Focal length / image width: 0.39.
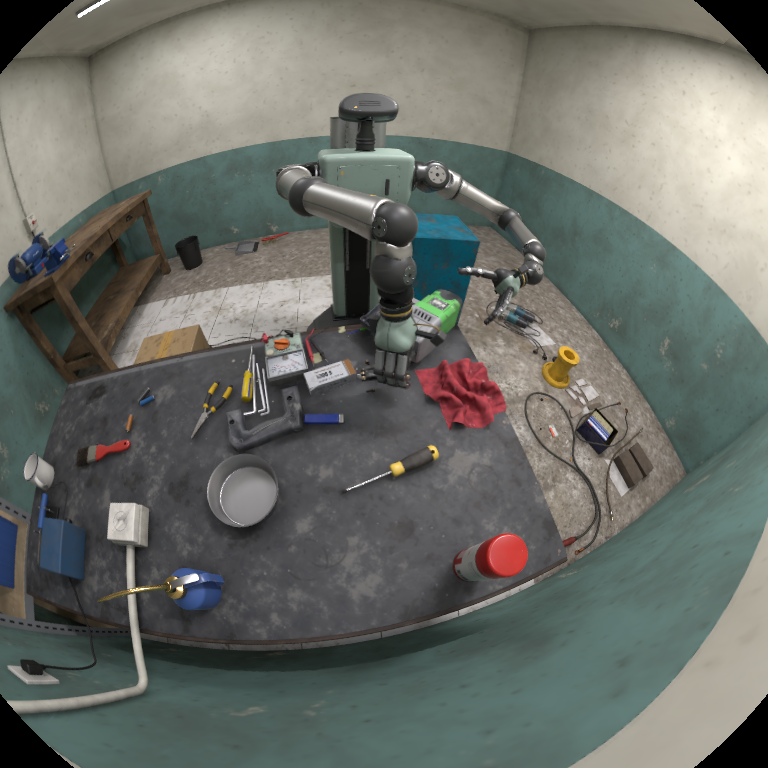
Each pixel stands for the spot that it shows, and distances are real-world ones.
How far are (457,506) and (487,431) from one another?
196 millimetres

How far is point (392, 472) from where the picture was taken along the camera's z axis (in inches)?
22.17

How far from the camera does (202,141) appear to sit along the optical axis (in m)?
1.683

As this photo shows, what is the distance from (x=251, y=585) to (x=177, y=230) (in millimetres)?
3292

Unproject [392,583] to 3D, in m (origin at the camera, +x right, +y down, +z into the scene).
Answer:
(0.015, 0.354, 0.446)

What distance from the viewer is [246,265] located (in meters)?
2.285

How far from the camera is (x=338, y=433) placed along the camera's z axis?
0.631 m

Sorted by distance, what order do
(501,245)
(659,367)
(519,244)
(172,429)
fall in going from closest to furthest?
1. (172,429)
2. (519,244)
3. (659,367)
4. (501,245)

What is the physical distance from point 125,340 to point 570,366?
122.07 inches

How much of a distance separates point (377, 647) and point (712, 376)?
7.320 feet

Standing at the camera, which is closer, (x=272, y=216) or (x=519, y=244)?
(x=519, y=244)

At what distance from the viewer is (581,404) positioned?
1531 millimetres

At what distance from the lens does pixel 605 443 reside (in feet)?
4.466

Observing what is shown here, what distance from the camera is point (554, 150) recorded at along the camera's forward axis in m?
1.786

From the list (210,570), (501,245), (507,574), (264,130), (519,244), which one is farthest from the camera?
(501,245)

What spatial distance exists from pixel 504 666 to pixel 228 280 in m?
2.715

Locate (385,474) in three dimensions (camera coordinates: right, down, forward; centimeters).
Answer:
(0.3, 17.8, 56.5)

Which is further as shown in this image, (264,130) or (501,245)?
(501,245)

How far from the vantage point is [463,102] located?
6.213 ft

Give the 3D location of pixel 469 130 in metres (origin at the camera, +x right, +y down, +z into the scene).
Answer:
(0.866, -2.566, 2.152)

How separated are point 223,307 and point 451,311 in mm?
1807

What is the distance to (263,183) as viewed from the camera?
87.65 inches

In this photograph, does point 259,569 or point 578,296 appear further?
point 578,296
